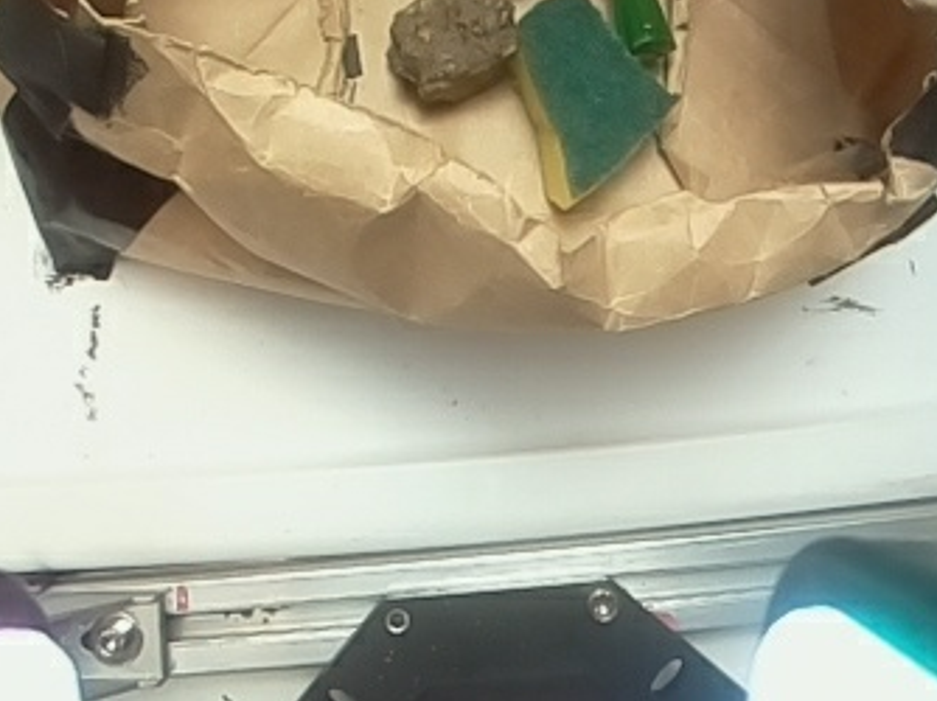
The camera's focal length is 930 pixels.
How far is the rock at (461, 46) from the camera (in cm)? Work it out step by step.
Physical span ≈ 3.6 cm
Edges: (391, 46), (514, 46)
Span in the image = 514 − 391 = 123 px
Distance from the camera = focal length × physical span ÷ span in the image = 930 × 3.6 ÷ 123 = 27.2 cm
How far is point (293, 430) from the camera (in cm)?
27.4
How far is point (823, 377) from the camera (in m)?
0.273
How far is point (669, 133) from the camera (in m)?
0.288
